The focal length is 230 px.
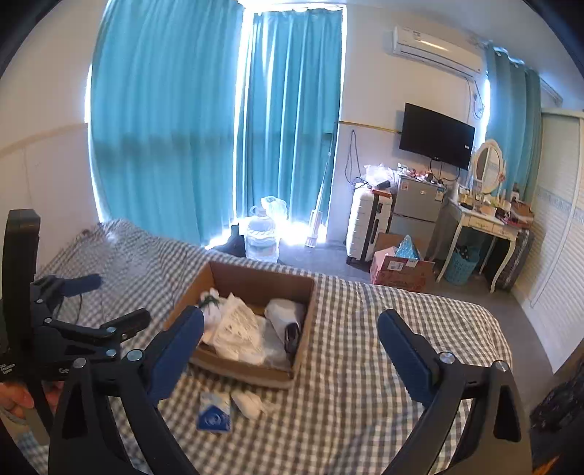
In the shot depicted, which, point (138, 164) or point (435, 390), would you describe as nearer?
point (435, 390)

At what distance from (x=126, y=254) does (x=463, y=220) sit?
206.4 cm

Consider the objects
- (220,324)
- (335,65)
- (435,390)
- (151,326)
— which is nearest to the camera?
(435,390)

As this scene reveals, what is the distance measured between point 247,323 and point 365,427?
0.280 metres

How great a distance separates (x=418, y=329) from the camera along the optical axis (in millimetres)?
433

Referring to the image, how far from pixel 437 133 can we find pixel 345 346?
1.909 metres

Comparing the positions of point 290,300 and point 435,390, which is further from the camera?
point 290,300

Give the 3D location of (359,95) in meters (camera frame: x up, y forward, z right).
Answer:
(1.287, 1.567, 0.585)

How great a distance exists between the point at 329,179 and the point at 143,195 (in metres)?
1.590

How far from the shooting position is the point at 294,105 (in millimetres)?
1800

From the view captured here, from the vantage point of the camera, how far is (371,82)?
1469 millimetres

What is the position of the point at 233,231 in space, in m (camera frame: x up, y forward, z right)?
(0.128, 2.053, -0.547)

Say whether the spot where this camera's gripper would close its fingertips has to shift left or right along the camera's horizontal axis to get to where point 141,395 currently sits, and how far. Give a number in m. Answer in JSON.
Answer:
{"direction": "left", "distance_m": 0.048}

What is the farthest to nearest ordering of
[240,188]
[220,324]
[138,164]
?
[240,188] → [138,164] → [220,324]

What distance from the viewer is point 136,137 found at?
901 mm

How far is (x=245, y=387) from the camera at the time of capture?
1.087 ft

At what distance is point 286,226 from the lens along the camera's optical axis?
2.219 meters

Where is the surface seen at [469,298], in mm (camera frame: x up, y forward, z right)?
(-455, 1457, 1538)

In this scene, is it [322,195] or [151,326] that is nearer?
[151,326]

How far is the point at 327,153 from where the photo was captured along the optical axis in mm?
1966

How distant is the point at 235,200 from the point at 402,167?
1613mm

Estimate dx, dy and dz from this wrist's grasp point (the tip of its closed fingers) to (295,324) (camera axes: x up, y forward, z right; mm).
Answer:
(-85, 204, 5)

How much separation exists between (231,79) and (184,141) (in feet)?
2.629

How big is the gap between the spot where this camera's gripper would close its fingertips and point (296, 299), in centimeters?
31.9

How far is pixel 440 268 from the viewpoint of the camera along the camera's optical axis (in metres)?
1.776

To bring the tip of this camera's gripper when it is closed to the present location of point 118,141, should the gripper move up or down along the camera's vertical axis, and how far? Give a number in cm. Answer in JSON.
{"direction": "up", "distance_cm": 56.7}

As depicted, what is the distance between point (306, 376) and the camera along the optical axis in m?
0.358
